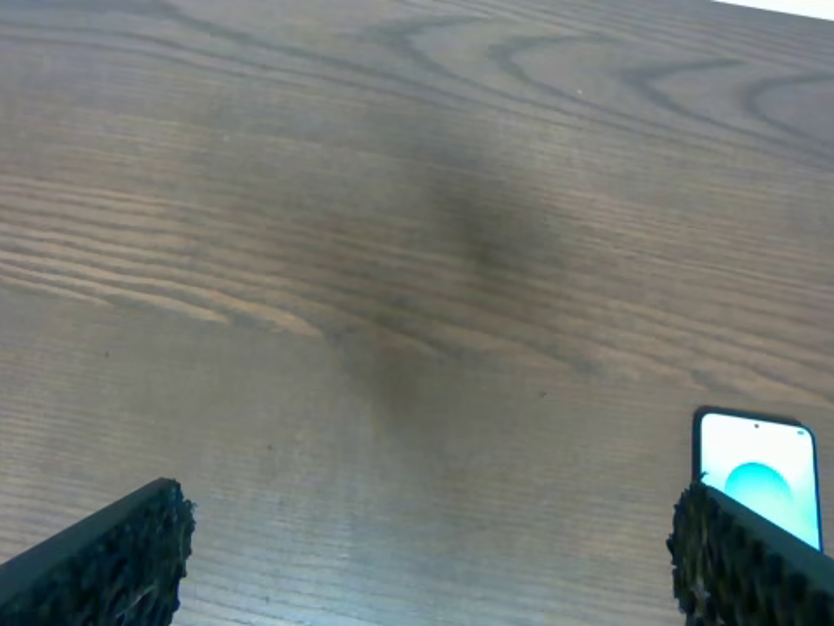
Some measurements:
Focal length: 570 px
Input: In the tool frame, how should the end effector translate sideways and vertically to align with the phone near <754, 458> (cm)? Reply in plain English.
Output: The alignment correction needed for the phone near <754, 458> in the gripper's own frame is 19.8 cm right and 16.2 cm down.
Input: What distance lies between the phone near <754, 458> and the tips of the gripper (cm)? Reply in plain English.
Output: The phone near <754, 458> is located 32.7 cm from the end effector's fingertips.
